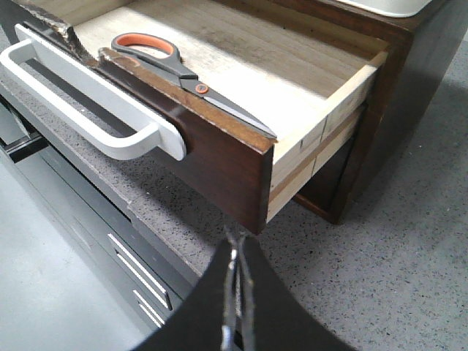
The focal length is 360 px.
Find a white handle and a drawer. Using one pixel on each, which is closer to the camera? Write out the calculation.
White handle: pixel (155, 131), depth: about 22.4 cm
Drawer: pixel (300, 71), depth: about 33.3 cm
Compare the depths: 22.4 < 33.3
Closer to the camera: white handle
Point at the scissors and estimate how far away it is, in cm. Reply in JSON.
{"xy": [168, 67], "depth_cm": 32.2}
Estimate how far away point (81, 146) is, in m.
0.427
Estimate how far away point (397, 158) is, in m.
0.430
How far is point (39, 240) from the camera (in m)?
1.065
